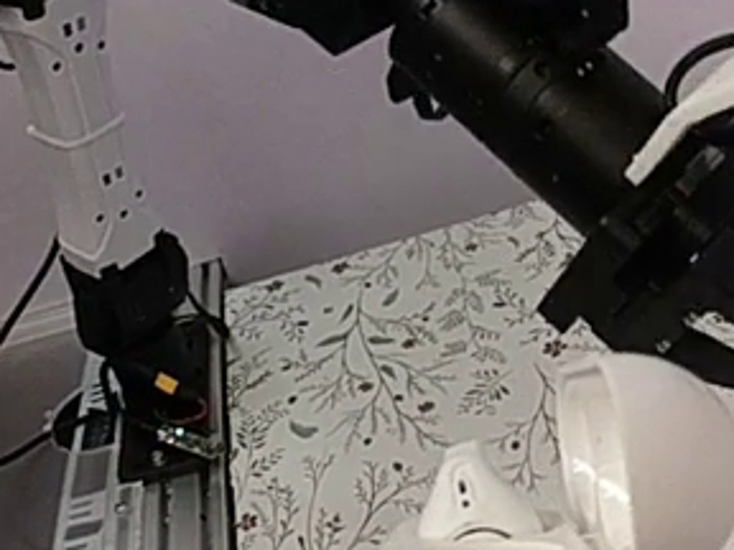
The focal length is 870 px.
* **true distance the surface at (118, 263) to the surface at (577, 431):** 0.530 meters
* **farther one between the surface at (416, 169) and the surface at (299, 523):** The surface at (416, 169)
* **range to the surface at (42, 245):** 0.843 meters
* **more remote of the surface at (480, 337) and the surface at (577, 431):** The surface at (480, 337)
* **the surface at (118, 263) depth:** 0.582 meters
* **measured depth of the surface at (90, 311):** 0.609 meters
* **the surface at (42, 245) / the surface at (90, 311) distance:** 0.273 meters
